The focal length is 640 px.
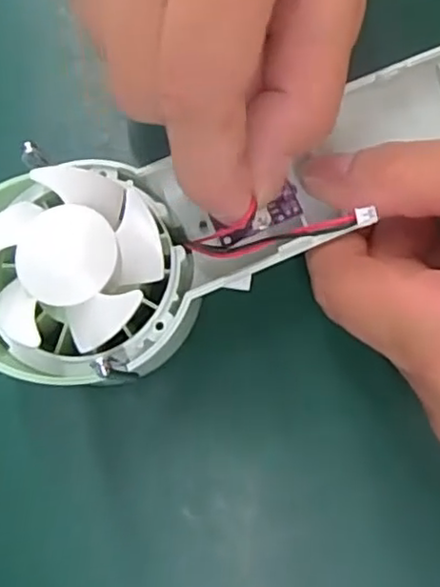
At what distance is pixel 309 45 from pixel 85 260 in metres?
0.080

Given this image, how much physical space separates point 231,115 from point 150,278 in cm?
5.7

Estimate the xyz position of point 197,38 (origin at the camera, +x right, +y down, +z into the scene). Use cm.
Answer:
(-0.5, -5.4, 12.9)

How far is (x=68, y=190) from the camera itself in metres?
0.171

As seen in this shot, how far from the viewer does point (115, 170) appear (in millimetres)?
189

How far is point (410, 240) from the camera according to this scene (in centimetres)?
19.1

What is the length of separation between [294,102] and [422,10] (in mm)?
137

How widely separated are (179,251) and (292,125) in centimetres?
5.0

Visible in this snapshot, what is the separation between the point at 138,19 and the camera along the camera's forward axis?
132 mm

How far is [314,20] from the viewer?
0.501 ft

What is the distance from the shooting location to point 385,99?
0.194 metres

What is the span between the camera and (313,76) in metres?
0.155

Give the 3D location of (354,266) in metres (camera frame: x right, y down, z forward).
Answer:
(0.036, -0.008, 0.173)

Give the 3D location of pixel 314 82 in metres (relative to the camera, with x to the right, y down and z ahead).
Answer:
(0.024, -0.054, 0.156)

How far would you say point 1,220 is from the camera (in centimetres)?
17.3

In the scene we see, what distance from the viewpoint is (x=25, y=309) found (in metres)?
0.167
